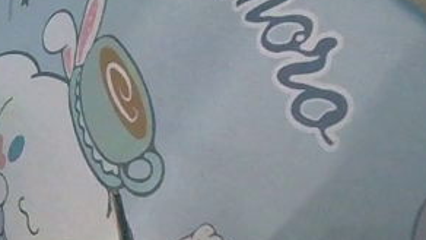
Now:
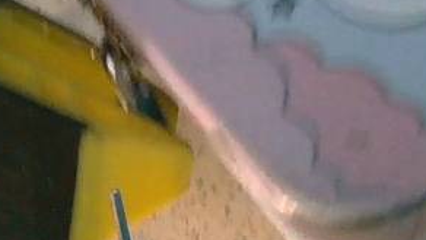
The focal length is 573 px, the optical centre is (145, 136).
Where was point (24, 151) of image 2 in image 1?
out of view
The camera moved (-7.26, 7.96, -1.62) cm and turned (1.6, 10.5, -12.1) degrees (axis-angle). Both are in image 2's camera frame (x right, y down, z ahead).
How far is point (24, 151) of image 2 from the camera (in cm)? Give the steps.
In image 1: out of view, so can't triangulate
Estimated depth ≈ 12.1 cm
